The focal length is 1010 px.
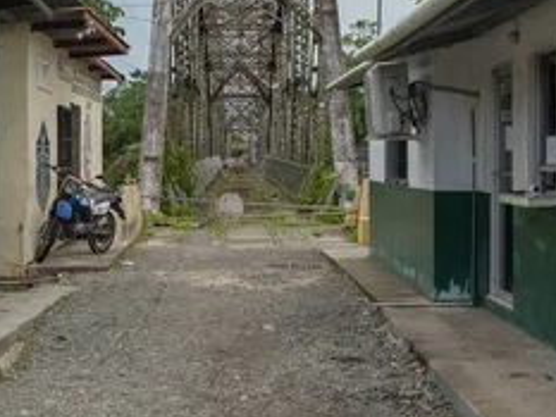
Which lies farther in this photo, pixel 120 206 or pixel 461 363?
pixel 120 206

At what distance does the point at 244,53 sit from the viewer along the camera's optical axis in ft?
158

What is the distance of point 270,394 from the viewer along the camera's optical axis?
6.66 metres

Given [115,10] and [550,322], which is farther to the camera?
[115,10]

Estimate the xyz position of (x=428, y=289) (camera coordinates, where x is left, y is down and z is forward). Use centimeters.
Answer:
(-141, 76, 956)

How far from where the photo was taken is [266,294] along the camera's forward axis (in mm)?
10772

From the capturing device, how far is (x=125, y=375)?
708cm

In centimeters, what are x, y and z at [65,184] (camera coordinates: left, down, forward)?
(268, -31, 1263)

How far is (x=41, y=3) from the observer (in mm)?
9629

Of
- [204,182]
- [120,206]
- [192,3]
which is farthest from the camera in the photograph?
[204,182]

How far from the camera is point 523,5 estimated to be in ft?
22.7

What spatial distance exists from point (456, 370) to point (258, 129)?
172ft

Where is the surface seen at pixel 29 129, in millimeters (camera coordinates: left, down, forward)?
(2754, -876, 11058)

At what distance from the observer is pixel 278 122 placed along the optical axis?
1733 inches

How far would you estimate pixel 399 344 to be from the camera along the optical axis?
311 inches

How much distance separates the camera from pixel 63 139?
13.7m

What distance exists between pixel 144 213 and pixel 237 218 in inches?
93.7

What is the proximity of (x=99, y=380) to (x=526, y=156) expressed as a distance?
3.46 m

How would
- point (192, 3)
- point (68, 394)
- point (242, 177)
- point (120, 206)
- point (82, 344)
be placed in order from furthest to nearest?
point (242, 177), point (192, 3), point (120, 206), point (82, 344), point (68, 394)

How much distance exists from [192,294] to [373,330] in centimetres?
267

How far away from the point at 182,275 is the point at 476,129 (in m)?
4.63

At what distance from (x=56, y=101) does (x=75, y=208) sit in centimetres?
152

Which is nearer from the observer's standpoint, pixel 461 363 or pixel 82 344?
pixel 461 363
